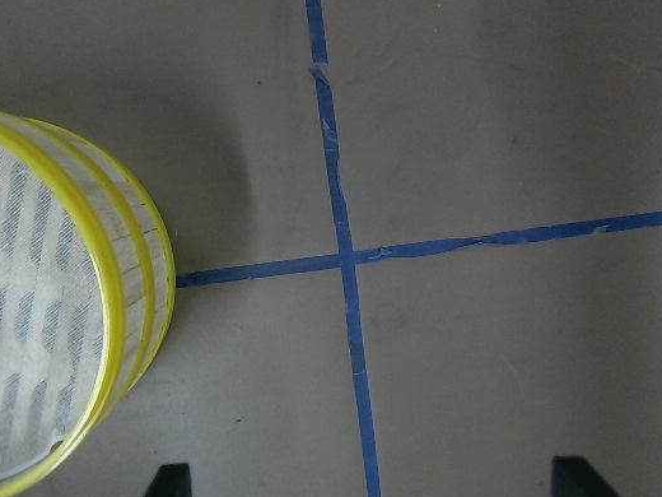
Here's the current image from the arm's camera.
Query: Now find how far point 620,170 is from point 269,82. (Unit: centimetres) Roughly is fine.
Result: Approx. 25 centimetres.
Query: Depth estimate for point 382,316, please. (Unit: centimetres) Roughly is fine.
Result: Approx. 43 centimetres.
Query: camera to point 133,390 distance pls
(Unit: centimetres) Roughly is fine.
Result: Approx. 43 centimetres.
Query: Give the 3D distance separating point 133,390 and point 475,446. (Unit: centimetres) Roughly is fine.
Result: Approx. 26 centimetres.
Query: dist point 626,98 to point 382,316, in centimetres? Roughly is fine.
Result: Approx. 22 centimetres.
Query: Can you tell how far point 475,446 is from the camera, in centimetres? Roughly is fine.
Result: Approx. 44 centimetres.
